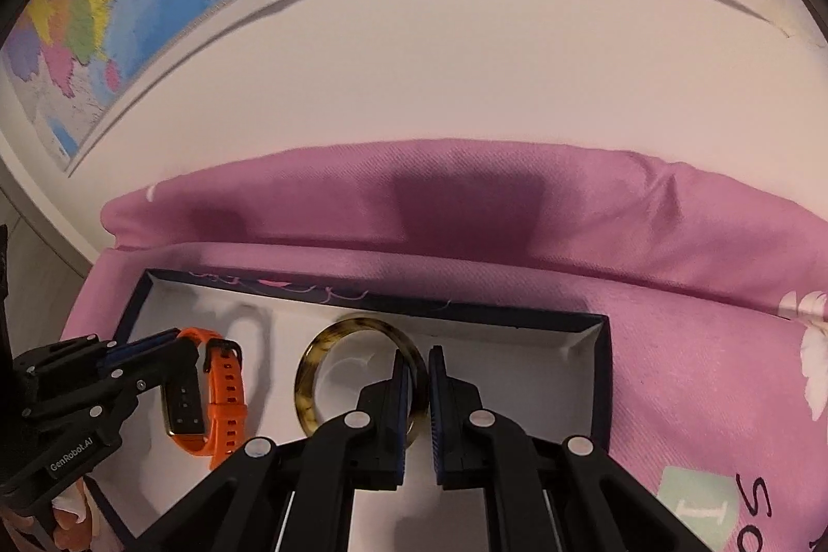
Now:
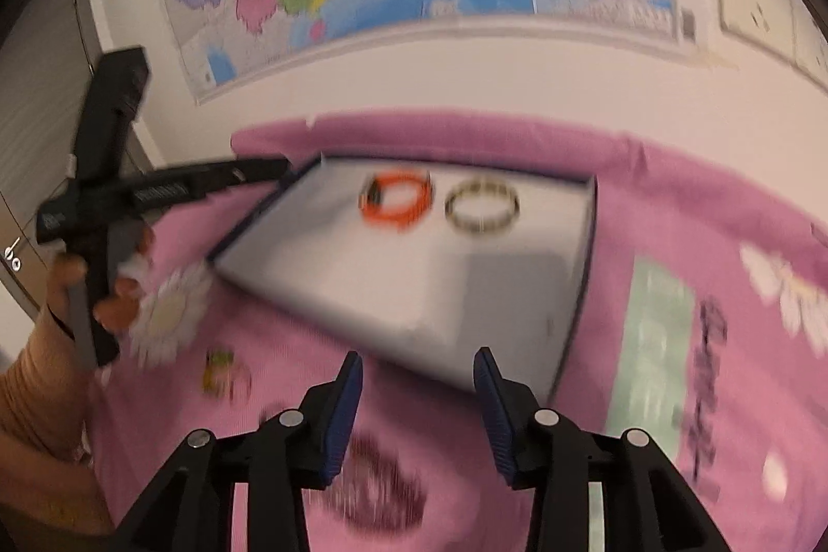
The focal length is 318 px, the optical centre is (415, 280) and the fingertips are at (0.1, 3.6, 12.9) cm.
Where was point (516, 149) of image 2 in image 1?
[424, 210]
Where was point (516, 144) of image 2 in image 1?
[422, 197]
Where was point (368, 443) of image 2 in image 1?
out of view
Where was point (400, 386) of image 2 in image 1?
out of view
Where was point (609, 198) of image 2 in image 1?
[623, 318]
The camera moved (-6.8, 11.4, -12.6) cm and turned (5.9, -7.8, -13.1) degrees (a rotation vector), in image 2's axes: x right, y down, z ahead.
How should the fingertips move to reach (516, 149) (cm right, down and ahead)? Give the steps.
In image 1: (424, 210)
Lens distortion: too large to triangulate
Depth by eye ≈ 29.1 cm
Right of the camera ≈ 10.2 cm
Down from the camera ≈ -13.3 cm
Offset = (right, down, depth) - fingertips = (10.2, -13.3, 29.1) - (0.1, 3.6, 12.9) = (10.1, -16.9, 16.2) cm
Between the fingers? no
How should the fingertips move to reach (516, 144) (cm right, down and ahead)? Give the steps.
In image 1: (422, 197)
Lens distortion: too large to triangulate
Depth by eye ≈ 28.9 cm
Right of the camera ≈ 10.2 cm
Down from the camera ≈ -13.7 cm
Offset = (right, down, depth) - fingertips = (10.2, -13.7, 28.9) - (0.1, 3.6, 12.9) = (10.1, -17.3, 16.0) cm
Between the fingers? no
